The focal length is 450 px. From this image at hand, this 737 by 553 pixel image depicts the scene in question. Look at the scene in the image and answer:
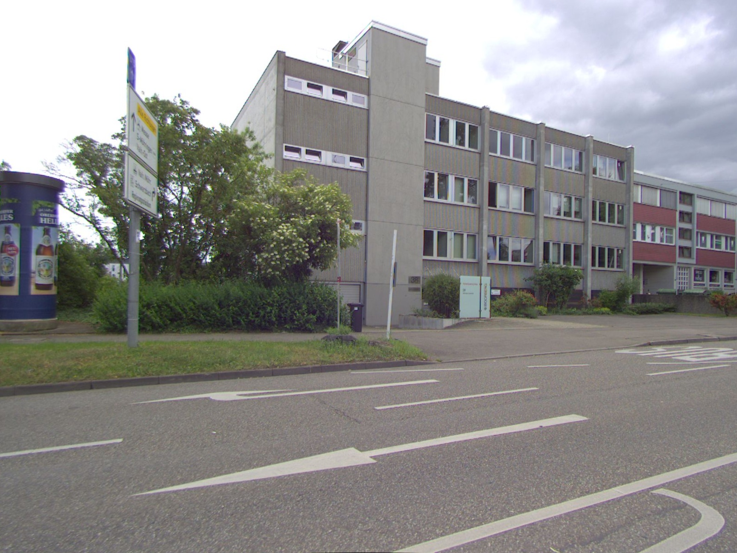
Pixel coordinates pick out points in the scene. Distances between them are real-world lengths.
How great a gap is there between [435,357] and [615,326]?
971 centimetres

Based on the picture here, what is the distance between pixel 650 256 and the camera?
38081 millimetres

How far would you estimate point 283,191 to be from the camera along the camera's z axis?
15.1 metres

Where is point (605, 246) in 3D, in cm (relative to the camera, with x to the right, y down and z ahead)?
(1884, -230, 3612)

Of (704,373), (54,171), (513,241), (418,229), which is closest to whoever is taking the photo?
(704,373)

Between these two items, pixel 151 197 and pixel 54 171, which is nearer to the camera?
pixel 151 197

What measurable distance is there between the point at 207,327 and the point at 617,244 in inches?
1273

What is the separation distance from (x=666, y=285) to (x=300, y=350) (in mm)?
32641

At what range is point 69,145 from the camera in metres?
14.8

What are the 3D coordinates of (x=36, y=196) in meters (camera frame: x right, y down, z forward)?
(-9.20, -2.13, 12.51)

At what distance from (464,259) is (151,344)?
21316 mm

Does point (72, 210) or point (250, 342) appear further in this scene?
point (72, 210)

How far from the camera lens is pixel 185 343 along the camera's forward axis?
9.02 metres

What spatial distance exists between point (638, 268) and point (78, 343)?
42694 mm

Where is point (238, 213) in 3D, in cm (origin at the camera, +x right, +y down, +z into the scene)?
(-469, -218, 1633)

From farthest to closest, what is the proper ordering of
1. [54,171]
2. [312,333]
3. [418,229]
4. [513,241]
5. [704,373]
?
[513,241] > [418,229] > [54,171] > [312,333] > [704,373]

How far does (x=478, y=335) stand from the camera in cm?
1347

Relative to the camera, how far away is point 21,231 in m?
12.3

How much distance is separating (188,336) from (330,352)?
335 cm

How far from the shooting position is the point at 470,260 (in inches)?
1090

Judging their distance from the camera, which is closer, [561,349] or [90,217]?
[561,349]

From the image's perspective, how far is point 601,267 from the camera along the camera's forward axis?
33.7 m

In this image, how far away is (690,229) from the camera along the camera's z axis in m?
41.0
